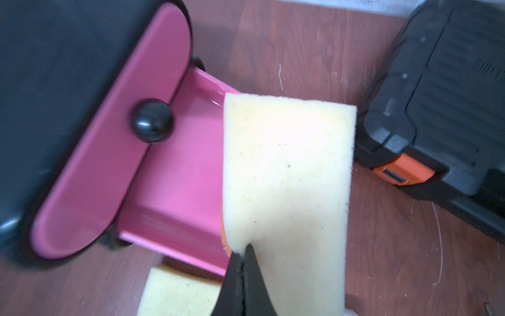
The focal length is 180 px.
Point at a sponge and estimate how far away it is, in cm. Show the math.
Position in the image: (290, 138)
Opposite edges: (223, 202), (348, 210)
Apparent size = √((348 − 223)² + (210 − 202)²) = 125 px
True size ≈ 6.4 cm
Distance from the camera = focal length × true size / apparent size = 180 × 6.4 / 125 = 9.2 cm
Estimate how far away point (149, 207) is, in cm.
17.9
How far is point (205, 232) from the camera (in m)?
0.19
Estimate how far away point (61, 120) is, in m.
0.10
